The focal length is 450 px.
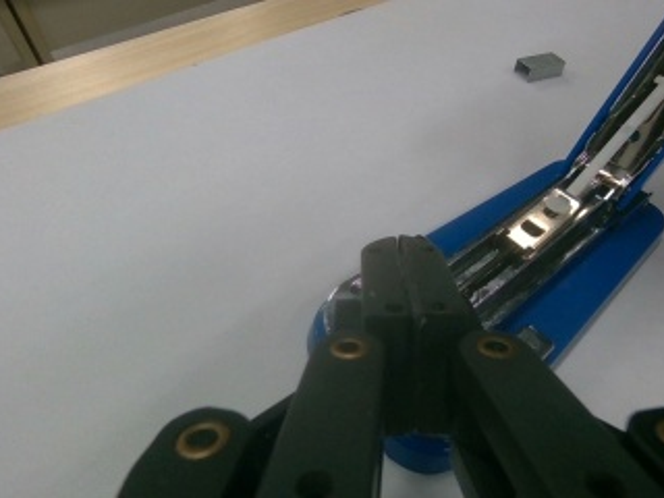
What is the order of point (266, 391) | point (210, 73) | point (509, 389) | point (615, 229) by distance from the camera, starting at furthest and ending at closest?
point (210, 73) → point (615, 229) → point (266, 391) → point (509, 389)

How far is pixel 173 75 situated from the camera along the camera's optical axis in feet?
0.79

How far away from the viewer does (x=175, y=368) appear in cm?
13.3

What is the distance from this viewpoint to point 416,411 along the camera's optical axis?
80 mm

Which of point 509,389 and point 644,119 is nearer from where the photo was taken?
point 509,389

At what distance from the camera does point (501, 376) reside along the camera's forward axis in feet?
0.21

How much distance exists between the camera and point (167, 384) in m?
0.13

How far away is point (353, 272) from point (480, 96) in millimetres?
133

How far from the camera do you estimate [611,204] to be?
0.460 feet

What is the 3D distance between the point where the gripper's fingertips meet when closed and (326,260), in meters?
0.05

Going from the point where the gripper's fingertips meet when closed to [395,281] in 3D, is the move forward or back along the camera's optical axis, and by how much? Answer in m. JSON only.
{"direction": "back", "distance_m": 0.024}

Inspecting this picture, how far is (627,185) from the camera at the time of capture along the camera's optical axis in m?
0.14

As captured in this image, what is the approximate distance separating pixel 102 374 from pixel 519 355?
0.383 feet

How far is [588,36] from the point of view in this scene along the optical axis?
27.4cm

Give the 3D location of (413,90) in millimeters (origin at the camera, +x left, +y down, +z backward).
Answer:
(-43, -82, -232)

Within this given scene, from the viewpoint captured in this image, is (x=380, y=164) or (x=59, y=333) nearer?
(x=59, y=333)

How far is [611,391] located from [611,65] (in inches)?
8.20

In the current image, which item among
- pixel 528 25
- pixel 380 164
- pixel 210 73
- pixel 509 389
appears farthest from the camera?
pixel 528 25

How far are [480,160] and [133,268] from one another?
0.478 feet

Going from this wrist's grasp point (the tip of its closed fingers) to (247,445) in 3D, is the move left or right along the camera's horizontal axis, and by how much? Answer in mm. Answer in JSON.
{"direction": "left", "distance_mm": 26}

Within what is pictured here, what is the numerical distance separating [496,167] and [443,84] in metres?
0.07

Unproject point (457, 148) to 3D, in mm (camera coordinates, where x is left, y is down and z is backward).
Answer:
(-57, -45, -201)

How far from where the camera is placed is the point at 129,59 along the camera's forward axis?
0.989 feet

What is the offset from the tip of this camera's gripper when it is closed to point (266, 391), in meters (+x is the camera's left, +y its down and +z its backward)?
(0.033, 0.033, -0.015)

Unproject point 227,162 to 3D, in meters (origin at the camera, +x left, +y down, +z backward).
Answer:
(0.044, -0.037, -0.195)

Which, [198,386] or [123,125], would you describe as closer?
[198,386]

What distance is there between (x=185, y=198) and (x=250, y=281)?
5.1 centimetres
